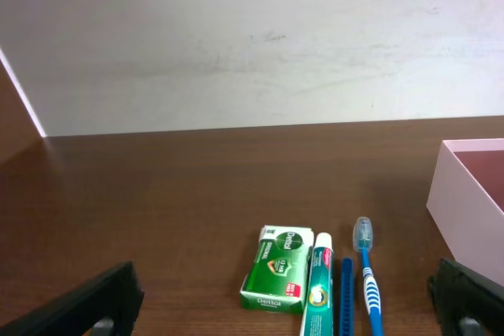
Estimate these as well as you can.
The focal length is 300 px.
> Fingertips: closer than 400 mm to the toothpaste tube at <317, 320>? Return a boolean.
True
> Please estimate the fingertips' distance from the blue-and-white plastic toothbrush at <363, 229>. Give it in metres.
0.246 m
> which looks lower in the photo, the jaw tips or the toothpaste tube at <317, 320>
The toothpaste tube at <317, 320>
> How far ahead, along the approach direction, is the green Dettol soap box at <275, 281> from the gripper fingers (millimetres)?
125 mm
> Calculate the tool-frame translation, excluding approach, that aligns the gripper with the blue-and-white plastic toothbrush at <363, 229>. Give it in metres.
0.081 m right; 0.129 m down
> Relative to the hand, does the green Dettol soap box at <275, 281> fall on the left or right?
Left
